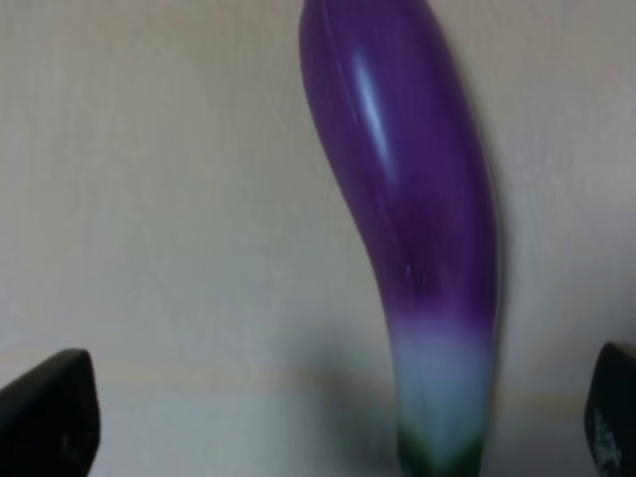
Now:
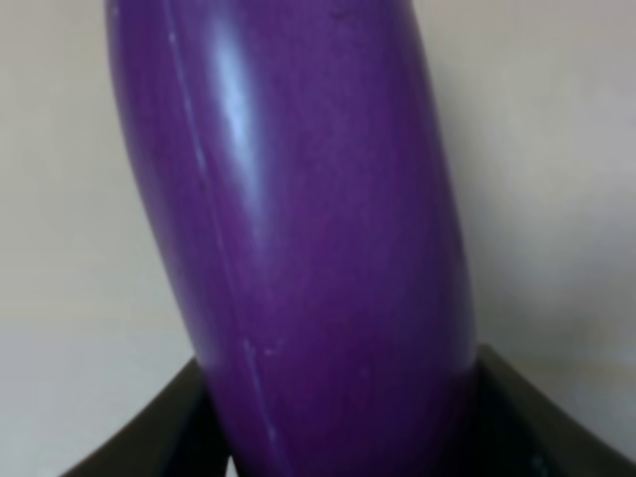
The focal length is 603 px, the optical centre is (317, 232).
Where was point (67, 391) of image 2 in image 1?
[265, 447]
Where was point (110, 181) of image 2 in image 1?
[287, 247]
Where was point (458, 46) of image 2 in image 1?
[606, 83]
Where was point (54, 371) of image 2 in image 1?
[252, 429]
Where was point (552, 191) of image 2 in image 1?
out of view
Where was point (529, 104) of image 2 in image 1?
out of view
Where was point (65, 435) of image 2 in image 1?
out of view
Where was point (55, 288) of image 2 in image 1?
[247, 351]
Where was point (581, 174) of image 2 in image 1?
out of view
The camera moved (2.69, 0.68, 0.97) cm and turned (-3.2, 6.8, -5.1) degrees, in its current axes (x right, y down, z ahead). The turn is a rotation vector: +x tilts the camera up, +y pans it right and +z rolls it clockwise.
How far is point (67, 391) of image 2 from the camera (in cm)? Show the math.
In image 1: (265, 447)
Lens distortion: small
Corrected for the turn = (265, 447) rotated by (3.2, -6.8, 5.1) degrees = (176, 405)
Disparity in x = 176 − 67 = 109 px
Pixels from centre = 176 − 317 = -141 px
Depth = (focal length × move right − pixels from centre × move ahead) ÷ disparity = (603 × 2.69 − (-141) × 0.97) ÷ 109 = (1622.07 − (-136.77)) ÷ 109 = 1758.84 ÷ 109 = 16.1 cm
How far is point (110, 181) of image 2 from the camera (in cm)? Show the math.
In image 1: (287, 247)
Lens distortion: small
Corrected for the turn = (287, 247) rotated by (3.2, -6.8, 5.1) degrees = (215, 207)
Disparity in x = 215 − 110 = 105 px
Pixels from centre = 215 − 317 = -102 px
Depth = (focal length × move right − pixels from centre × move ahead) ÷ disparity = (603 × 2.69 − (-102) × 0.97) ÷ 105 = (1622.07 − (-98.94)) ÷ 105 = 1721.01 ÷ 105 = 16.4 cm
